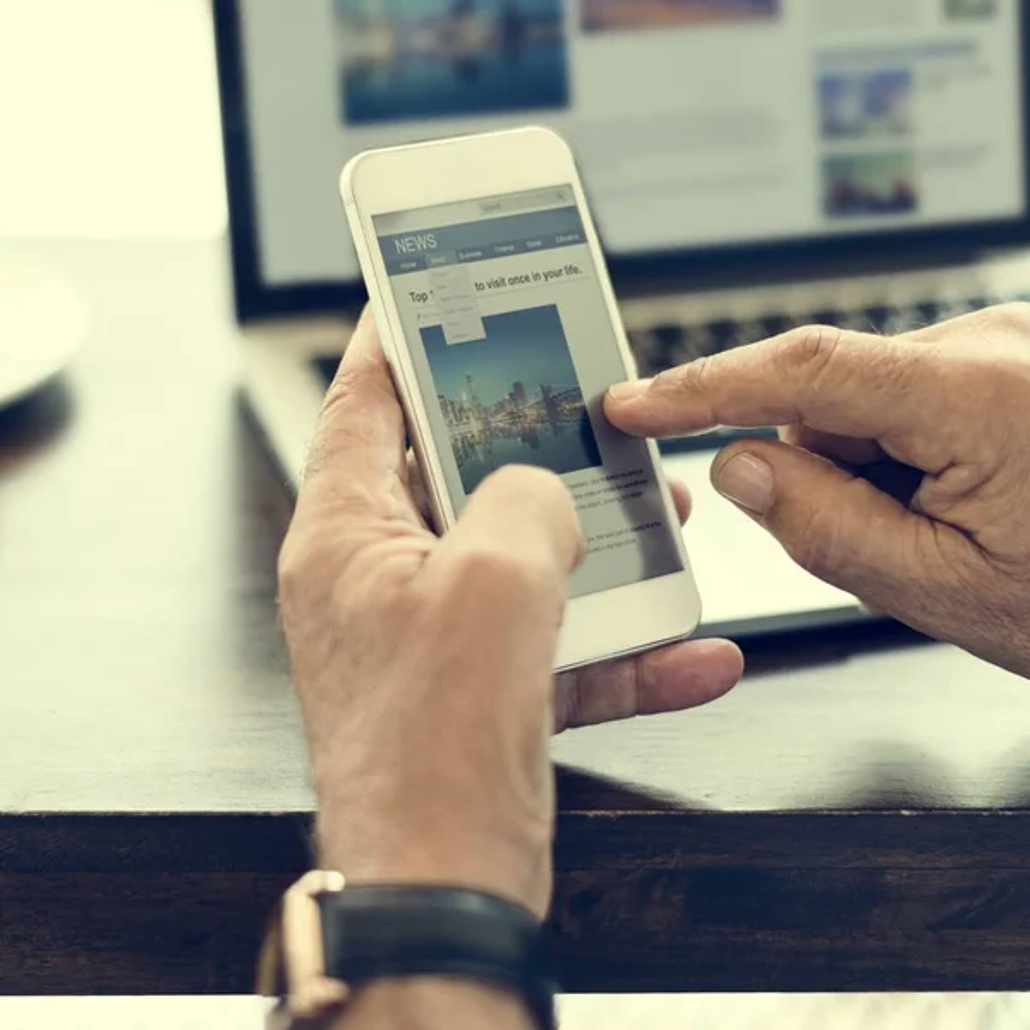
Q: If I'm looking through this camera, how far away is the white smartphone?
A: 54.7 cm.
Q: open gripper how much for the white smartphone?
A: 5.6 cm.
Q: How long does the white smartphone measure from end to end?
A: 13.2 cm.
